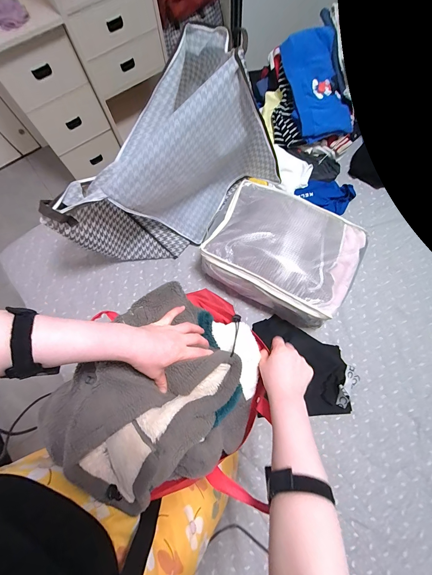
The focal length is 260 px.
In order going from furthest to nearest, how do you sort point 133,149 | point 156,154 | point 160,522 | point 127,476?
1. point 133,149
2. point 156,154
3. point 160,522
4. point 127,476

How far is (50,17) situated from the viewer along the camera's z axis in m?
0.92

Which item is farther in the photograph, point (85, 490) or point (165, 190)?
point (165, 190)

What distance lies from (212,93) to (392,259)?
774 millimetres

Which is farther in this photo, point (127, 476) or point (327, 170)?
point (327, 170)

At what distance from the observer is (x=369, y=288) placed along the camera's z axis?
2.859ft

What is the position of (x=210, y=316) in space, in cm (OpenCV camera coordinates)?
(-1.0, 5.8, 52.6)

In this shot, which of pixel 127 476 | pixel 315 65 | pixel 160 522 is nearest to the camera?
pixel 127 476

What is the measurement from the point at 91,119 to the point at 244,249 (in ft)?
3.92

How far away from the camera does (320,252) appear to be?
28.49 inches

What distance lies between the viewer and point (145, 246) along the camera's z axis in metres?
0.92

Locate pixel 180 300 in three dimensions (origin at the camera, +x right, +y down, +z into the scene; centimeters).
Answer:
(-6.6, 2.4, 48.4)

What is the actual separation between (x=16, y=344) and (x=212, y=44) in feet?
2.87

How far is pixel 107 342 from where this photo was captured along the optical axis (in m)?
0.35

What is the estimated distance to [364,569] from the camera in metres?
0.66

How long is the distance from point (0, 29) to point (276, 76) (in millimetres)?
1029

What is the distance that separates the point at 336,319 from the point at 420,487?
1.600 feet

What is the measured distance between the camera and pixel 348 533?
68.5 cm

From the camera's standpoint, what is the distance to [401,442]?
740mm

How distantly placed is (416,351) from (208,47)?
1.11 meters

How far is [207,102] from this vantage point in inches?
23.75

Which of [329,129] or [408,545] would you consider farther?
[329,129]

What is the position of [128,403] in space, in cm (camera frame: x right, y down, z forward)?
(-12.8, 17.0, 38.2)
